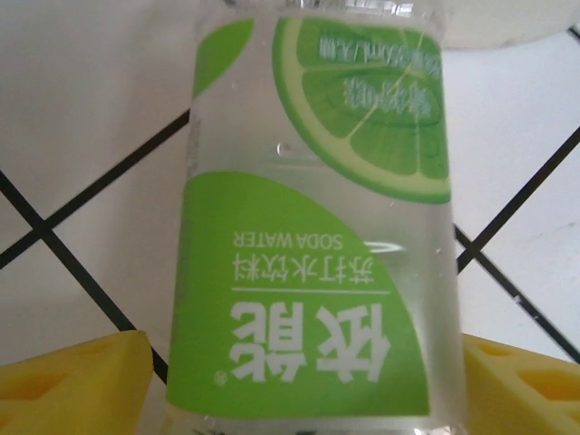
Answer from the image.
What is the two-direction offset between the gripper axis and the bottle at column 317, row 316? Reply in plain English.
Answer: Approximately 0.1 inches right and 1.3 inches up.
